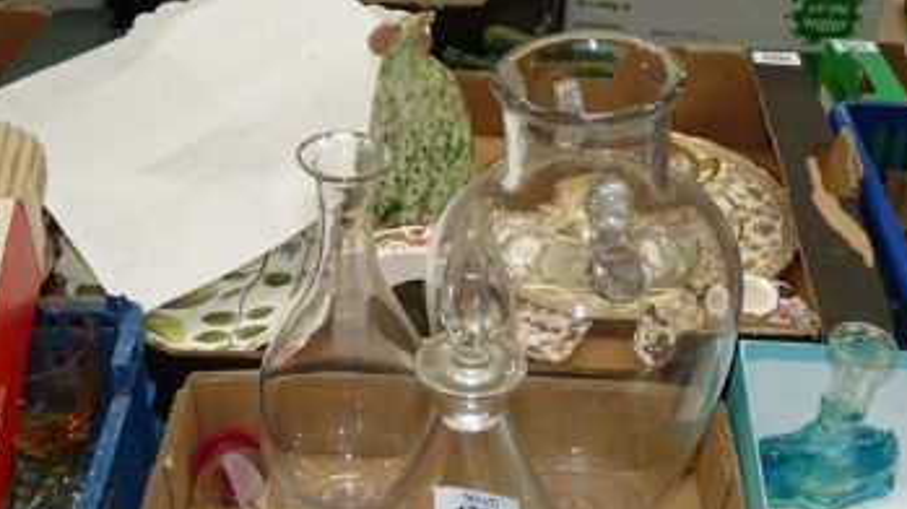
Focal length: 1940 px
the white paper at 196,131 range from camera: 127 centimeters
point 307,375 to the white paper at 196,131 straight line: 28 centimeters
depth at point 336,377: 107 centimeters
